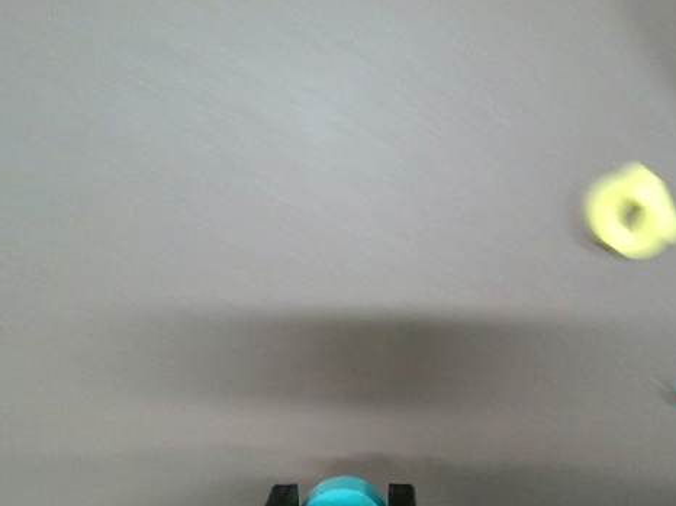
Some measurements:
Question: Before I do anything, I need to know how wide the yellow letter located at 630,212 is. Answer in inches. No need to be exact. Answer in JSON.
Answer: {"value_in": 1}

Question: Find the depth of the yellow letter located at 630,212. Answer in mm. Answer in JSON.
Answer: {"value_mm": 192}

